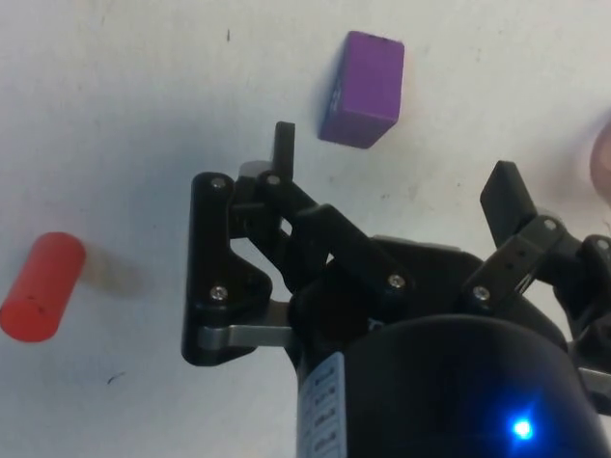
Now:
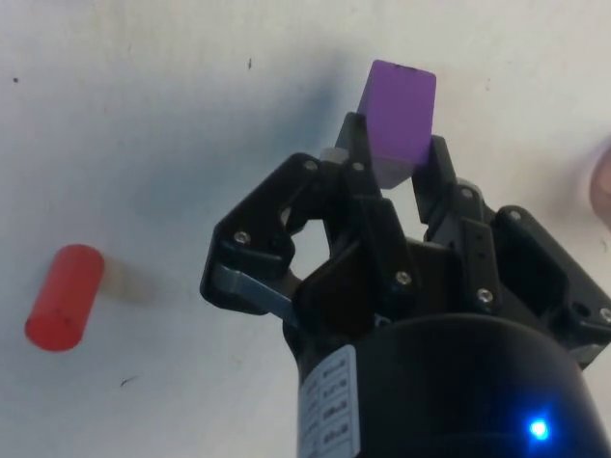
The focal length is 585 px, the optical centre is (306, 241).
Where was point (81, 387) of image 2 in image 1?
[68, 383]
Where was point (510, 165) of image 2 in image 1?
[505, 142]
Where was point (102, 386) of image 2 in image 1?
[90, 382]
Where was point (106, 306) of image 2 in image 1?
[90, 298]
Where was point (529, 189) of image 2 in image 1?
[526, 168]
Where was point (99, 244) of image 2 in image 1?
[79, 232]
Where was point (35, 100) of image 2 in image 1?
[5, 80]
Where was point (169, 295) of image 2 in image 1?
[154, 286]
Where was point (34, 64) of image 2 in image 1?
[3, 41]
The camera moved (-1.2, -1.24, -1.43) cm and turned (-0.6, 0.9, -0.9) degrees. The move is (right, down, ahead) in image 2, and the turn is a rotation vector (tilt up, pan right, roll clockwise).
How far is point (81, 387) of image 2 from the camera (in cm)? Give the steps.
Same point in image 1: (68, 383)
Lens distortion: small
Without the rotation = (68, 383) rotated by (0.6, -0.9, 0.9) degrees = (56, 374)
Parallax in x = 56 - 81 = -25 px
Pixels from centre = 56 - 306 = -250 px
Depth = (focal length × move right - pixels from centre × move ahead) / parallax = (585 × (-1.2) - (-250) × (-1.43)) / (-25) = (-702 - 357.5) / (-25) = -1059.5 / (-25) = 42.4 cm
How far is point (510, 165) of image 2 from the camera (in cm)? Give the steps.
Same point in image 1: (505, 142)
Lens distortion: small
Without the rotation = (505, 142) rotated by (0.6, -0.9, 0.9) degrees = (497, 139)
Parallax in y = 139 - 165 = -26 px
Pixels from centre = 139 - 241 = -102 px
Depth = (focal length × move down - pixels from centre × move ahead) / parallax = (585 × (-1.24) - (-102) × (-1.43)) / (-26) = (-725.4 - 145.86) / (-26) = -871.26 / (-26) = 33.5 cm
